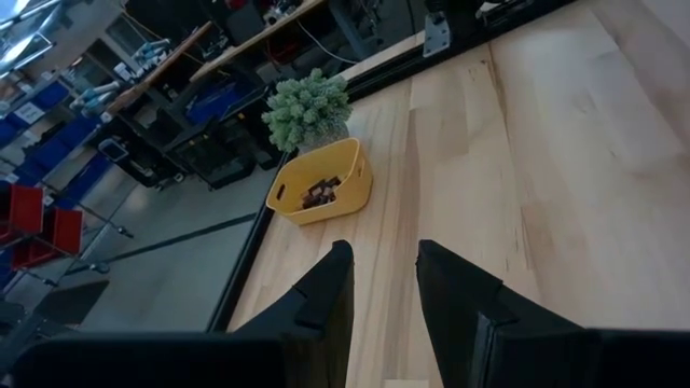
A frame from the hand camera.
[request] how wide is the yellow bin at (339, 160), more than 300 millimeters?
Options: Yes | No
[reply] No
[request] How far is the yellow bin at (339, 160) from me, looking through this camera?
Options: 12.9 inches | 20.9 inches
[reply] 20.9 inches
